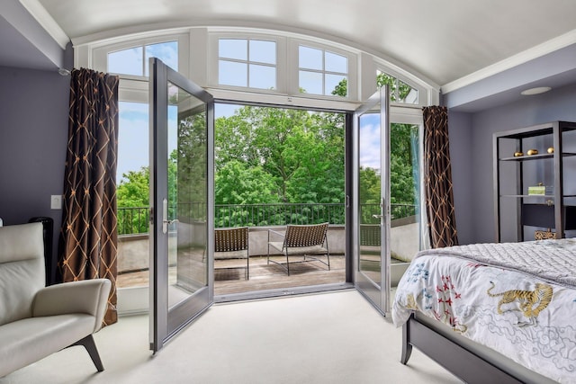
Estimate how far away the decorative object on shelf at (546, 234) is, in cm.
307.1
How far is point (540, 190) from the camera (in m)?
3.104
